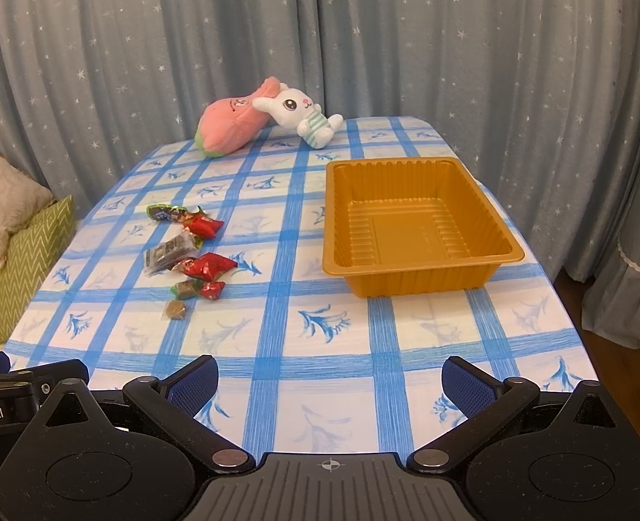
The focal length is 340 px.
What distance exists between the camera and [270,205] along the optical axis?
56.5cm

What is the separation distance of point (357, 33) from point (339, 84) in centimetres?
16.4

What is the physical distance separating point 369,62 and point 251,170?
1.517ft

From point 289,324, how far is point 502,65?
994mm

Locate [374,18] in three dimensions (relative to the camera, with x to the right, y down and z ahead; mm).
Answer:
(142, -662, 762)

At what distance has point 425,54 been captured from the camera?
0.82m

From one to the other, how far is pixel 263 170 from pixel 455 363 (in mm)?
624

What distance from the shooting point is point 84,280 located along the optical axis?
46.7cm

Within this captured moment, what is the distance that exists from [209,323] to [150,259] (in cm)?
16.4

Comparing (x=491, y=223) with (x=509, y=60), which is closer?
(x=491, y=223)

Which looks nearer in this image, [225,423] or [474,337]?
[225,423]

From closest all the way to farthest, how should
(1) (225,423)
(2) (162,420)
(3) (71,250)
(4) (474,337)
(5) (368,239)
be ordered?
(2) (162,420) → (1) (225,423) → (4) (474,337) → (5) (368,239) → (3) (71,250)

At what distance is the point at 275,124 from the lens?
0.92 metres

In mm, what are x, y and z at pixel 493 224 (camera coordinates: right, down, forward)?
(203, -44, 367)

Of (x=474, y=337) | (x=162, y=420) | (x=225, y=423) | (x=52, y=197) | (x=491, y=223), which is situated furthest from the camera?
(x=52, y=197)

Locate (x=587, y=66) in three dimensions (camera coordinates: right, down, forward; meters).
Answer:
(0.841, -0.635, 0.710)

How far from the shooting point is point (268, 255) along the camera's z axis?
1.518ft

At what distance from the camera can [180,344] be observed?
1.169 feet

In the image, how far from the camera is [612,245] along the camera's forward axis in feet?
3.44

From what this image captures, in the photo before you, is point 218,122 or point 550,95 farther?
point 550,95

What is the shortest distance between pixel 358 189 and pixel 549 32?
0.90 metres

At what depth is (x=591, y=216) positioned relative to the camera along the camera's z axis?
1085 millimetres

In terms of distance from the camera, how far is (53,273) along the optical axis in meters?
0.49
